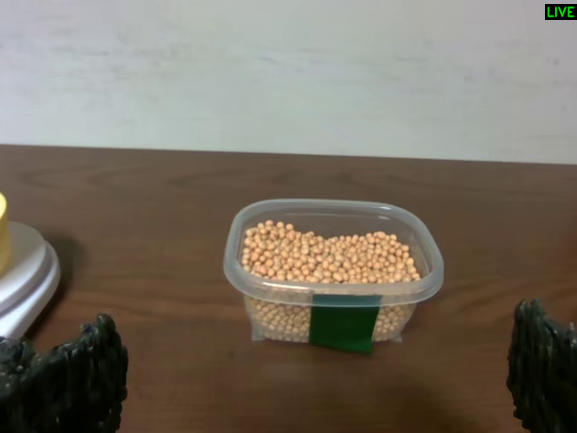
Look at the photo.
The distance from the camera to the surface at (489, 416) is 26 cm.
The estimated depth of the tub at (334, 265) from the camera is 31 cm.
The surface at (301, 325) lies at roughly 28 cm from the camera.
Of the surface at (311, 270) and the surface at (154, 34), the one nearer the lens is the surface at (311, 270).
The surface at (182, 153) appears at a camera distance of 61 cm.
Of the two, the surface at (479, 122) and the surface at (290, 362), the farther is the surface at (479, 122).
